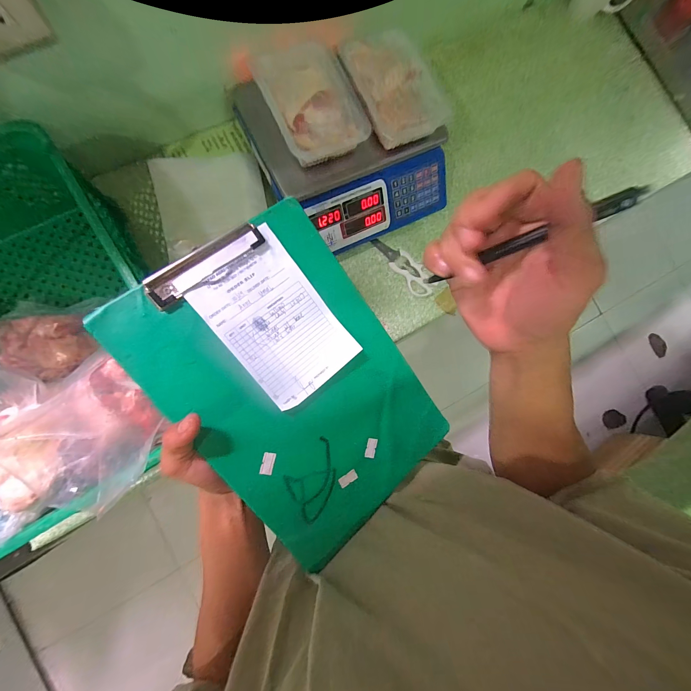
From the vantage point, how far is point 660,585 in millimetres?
178

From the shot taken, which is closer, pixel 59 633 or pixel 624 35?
pixel 624 35

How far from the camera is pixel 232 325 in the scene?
28.9cm

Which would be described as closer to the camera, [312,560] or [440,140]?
[312,560]

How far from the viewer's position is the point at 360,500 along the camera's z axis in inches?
12.93

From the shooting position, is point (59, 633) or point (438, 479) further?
point (59, 633)

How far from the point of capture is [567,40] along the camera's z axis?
752mm

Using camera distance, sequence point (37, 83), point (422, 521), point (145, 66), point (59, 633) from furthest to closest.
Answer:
point (59, 633) > point (145, 66) > point (37, 83) > point (422, 521)

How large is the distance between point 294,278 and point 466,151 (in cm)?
63.6

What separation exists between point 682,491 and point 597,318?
933 mm

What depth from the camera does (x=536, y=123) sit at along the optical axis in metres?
0.73

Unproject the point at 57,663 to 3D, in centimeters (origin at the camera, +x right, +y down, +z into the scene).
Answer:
(-109.8, 121.2, 112.8)

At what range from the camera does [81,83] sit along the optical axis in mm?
456

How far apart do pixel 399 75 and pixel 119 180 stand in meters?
0.57

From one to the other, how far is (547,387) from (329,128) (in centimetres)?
48.2

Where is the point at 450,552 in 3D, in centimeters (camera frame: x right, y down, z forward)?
(8.5, 16.7, 23.9)

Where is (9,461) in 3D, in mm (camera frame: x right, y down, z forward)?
(-387, 134, 341)

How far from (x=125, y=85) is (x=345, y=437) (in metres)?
0.67

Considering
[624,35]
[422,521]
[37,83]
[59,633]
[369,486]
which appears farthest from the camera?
[59,633]

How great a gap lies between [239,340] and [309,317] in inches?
2.95

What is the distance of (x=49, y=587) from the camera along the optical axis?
117.1 centimetres

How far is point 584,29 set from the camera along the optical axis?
2.488ft

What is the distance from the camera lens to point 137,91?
0.51 m
